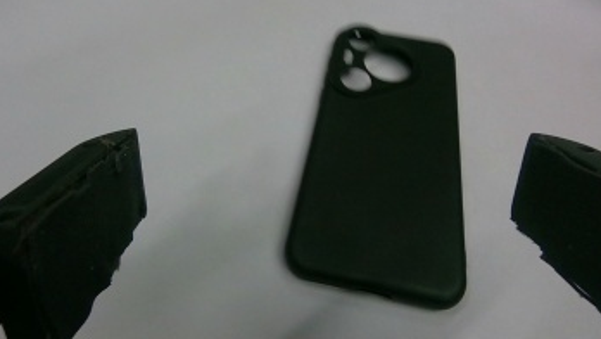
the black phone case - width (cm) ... 7.6
